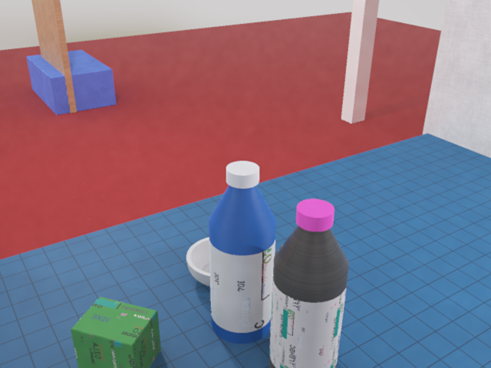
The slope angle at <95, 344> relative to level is 90°.
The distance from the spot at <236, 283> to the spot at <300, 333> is 80 mm.
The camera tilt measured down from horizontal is 28°.
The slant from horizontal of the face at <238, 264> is 90°.
